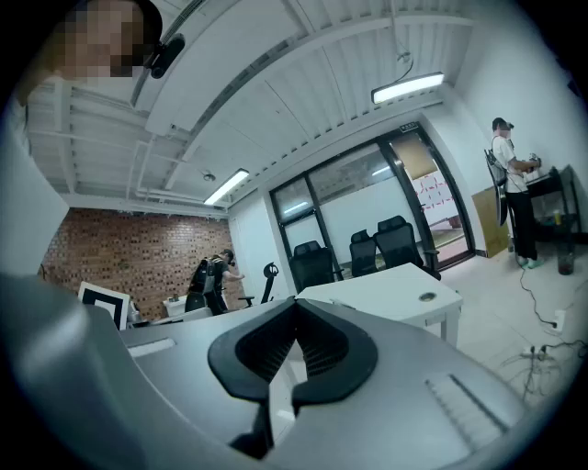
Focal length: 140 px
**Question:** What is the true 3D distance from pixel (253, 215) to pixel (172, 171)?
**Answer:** about 1.77 meters

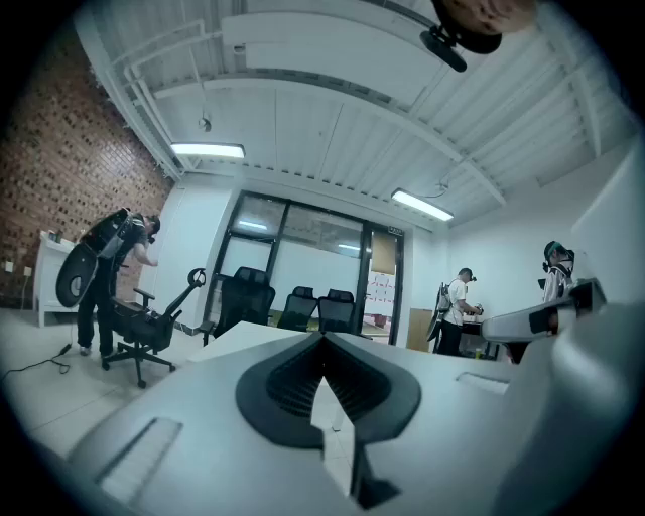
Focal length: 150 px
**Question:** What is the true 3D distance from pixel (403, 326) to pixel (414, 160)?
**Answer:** about 2.68 meters

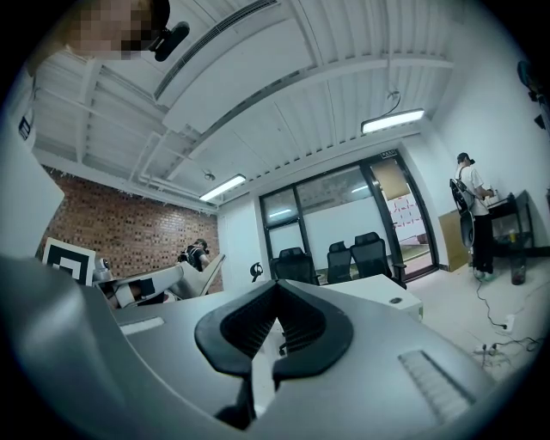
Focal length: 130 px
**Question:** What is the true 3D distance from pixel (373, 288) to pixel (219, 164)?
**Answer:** about 2.73 meters

